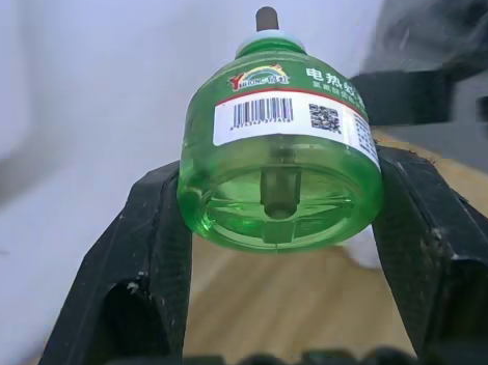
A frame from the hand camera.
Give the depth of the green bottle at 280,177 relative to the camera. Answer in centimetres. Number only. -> 7.8
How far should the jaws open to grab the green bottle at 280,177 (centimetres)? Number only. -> 4.8
